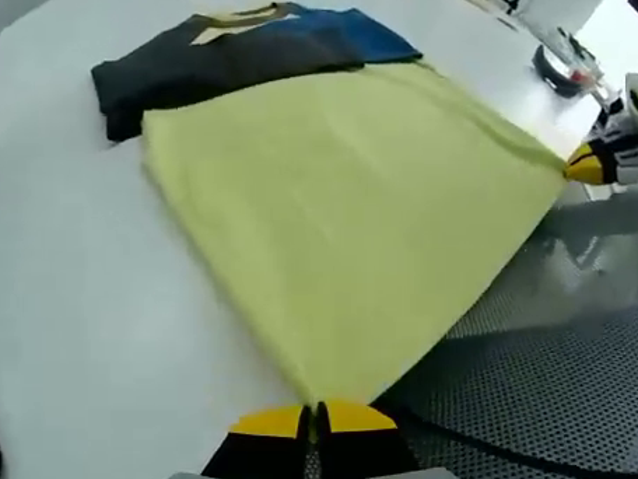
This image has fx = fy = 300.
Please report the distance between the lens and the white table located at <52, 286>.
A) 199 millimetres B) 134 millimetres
B)
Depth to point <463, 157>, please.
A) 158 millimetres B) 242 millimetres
B)
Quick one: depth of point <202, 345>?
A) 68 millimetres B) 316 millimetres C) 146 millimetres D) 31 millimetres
C)
